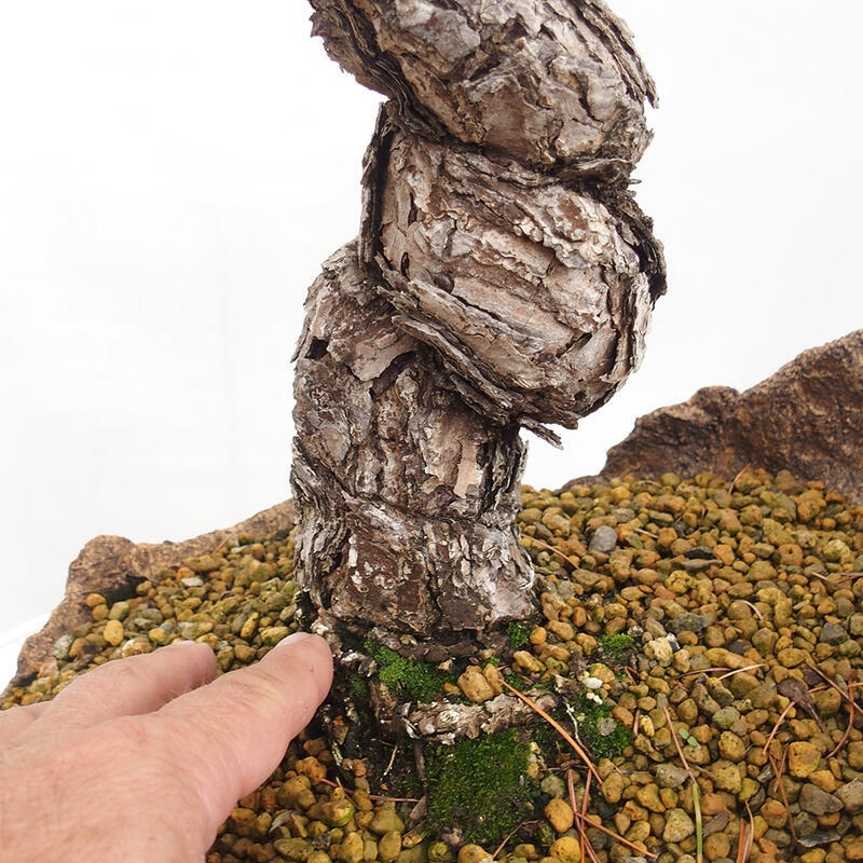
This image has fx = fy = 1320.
Checking: how far is the fallen pine needle near (555, 727) from my camera right now (millimetres)?
approx. 371 mm
Estimate how far from the lens the spot at pixel (479, 722) is. I need it in millimetres.
approx. 367 mm
what is distance of the small twig on soil near (372, 795) to the camera
I need it in millimetres.
approx. 365 mm
distance the small twig on soil near (372, 795) and the spot at pixel (683, 692)
I need it in millimetres.
approx. 94 mm
